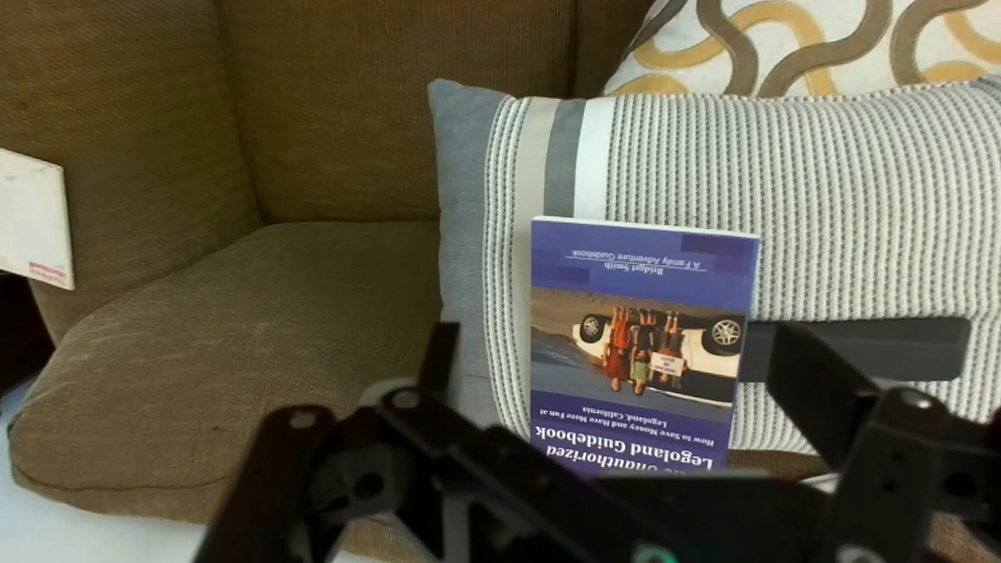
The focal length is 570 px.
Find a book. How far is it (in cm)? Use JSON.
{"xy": [641, 286], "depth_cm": 41.0}
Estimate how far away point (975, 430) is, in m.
0.113
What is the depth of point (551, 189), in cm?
44.7
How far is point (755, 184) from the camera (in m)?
0.402
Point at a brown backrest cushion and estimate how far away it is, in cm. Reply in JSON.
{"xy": [335, 61], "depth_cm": 91.5}
